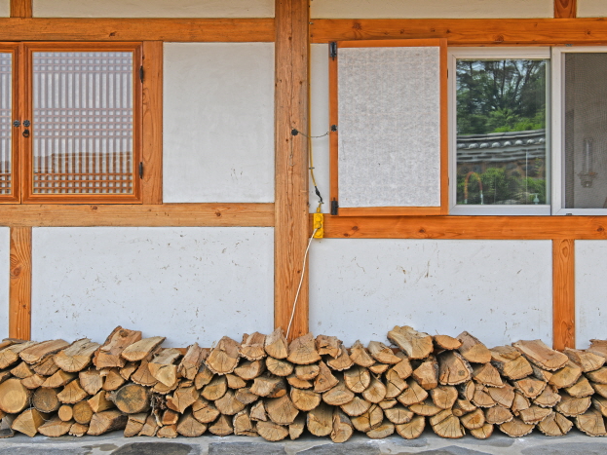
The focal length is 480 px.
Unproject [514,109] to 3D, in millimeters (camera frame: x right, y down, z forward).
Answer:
(1877, -1047, 4295)

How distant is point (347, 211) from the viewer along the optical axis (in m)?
4.08

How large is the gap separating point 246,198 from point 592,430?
10.6ft

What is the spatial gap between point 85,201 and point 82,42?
54.1 inches

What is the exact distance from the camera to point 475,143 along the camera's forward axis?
4.27 m

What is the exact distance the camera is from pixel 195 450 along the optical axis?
134 inches

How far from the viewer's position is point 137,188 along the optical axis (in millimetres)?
4172

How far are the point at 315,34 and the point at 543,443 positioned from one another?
3.68 m

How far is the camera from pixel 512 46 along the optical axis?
13.8 ft

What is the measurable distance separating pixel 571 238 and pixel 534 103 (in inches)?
48.1

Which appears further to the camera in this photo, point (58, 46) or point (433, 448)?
point (58, 46)

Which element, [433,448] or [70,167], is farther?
[70,167]

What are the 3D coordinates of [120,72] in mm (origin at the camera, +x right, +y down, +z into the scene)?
(-1593, -1347, 4187)

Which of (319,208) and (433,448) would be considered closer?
(433,448)

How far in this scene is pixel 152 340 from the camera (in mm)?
3953

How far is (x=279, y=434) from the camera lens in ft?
11.6

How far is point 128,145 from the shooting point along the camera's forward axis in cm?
420

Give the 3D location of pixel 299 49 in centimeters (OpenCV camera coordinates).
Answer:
(-3, -152, 410)

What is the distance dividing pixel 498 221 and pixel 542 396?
141cm

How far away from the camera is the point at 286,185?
410 cm

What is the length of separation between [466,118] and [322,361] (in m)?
2.45
